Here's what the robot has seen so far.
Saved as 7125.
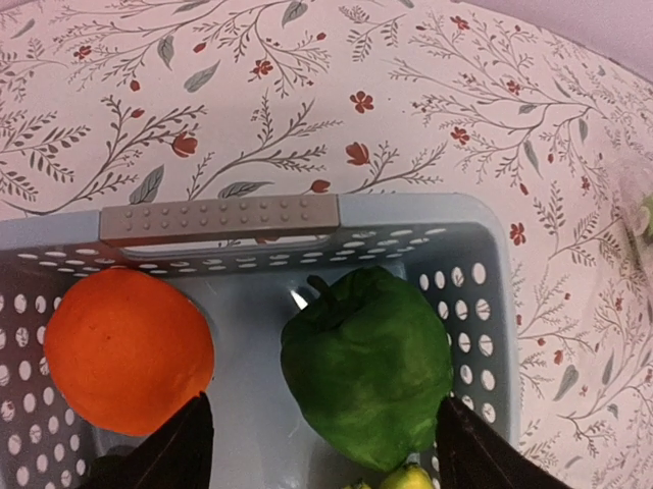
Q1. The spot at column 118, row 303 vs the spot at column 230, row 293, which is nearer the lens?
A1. The spot at column 118, row 303

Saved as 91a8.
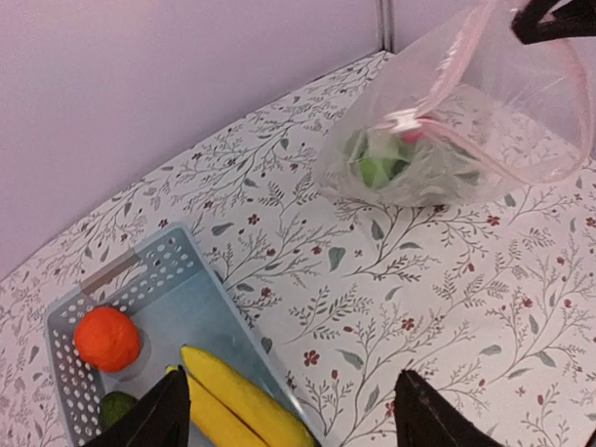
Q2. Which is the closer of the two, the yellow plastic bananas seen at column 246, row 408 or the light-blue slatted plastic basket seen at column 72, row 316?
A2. The yellow plastic bananas

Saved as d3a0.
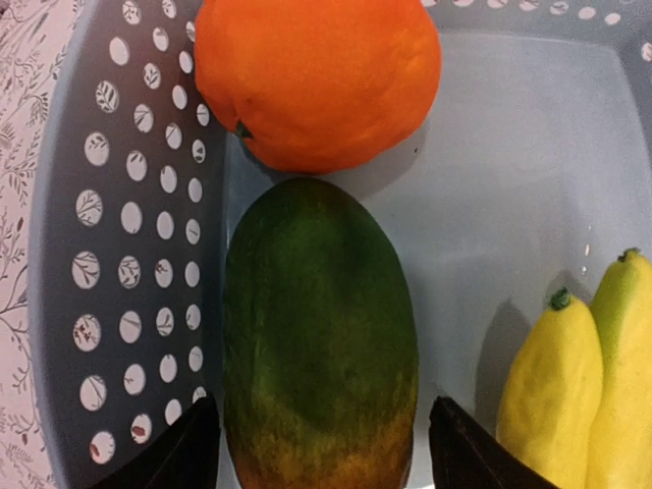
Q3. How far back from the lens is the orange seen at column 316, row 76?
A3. About 7.4 centimetres

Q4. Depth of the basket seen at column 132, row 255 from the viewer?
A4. About 8.6 centimetres

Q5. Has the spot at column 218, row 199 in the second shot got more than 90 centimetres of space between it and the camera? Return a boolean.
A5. False

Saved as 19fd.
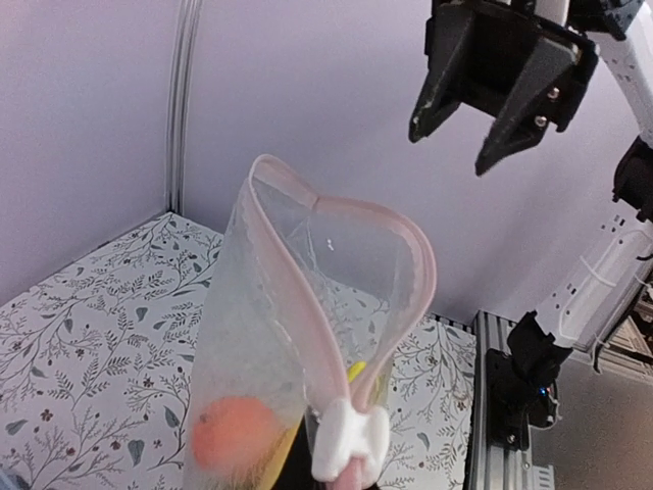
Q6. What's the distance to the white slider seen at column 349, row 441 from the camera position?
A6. About 7.1 centimetres

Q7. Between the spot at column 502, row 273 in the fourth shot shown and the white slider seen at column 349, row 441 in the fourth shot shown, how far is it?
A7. About 63.9 centimetres

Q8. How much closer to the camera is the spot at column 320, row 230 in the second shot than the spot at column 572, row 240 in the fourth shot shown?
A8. 12.7 centimetres

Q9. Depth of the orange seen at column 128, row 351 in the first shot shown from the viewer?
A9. About 10.5 centimetres

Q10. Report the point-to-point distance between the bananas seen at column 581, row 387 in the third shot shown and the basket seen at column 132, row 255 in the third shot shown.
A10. About 12.5 centimetres

